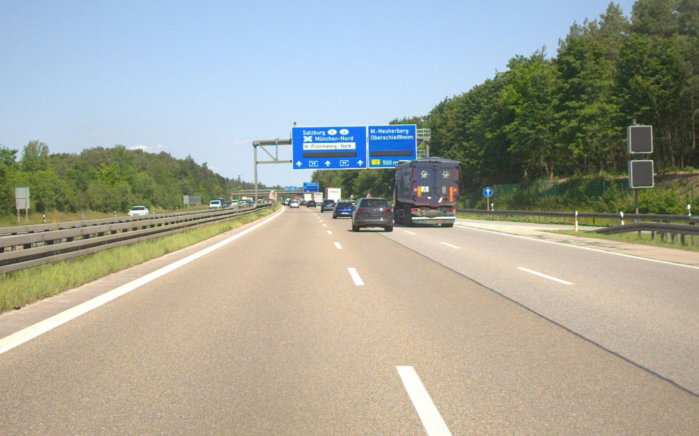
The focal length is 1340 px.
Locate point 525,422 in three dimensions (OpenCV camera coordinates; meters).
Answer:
(1.19, 1.37, 9.08)

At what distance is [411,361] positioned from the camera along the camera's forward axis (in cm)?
1243

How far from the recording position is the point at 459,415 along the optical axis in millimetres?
9362

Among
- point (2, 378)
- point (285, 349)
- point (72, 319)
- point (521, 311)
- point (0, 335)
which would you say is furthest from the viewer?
point (521, 311)

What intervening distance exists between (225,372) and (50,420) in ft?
9.08

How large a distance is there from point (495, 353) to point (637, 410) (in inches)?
138

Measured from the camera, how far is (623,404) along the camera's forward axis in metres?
9.90

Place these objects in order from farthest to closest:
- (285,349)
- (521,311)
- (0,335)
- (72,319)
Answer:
(521,311)
(72,319)
(0,335)
(285,349)

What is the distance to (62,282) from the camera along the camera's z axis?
815 inches

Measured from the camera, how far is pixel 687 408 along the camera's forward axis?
32.4ft

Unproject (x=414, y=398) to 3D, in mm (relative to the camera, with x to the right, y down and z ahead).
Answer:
(491, 1358, 10158)

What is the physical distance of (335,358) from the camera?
12592 millimetres

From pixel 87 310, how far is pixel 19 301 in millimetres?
926

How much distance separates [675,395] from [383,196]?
2024 inches

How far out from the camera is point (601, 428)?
348 inches

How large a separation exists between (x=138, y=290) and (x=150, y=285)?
1135 millimetres

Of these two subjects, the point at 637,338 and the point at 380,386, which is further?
the point at 637,338

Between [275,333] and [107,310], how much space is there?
12.4 feet

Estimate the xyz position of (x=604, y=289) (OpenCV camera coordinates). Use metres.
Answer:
(4.22, 1.17, 22.11)

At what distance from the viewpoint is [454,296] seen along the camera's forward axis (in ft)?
67.2

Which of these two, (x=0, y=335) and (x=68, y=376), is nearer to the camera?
(x=68, y=376)

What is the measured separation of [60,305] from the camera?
18357 mm
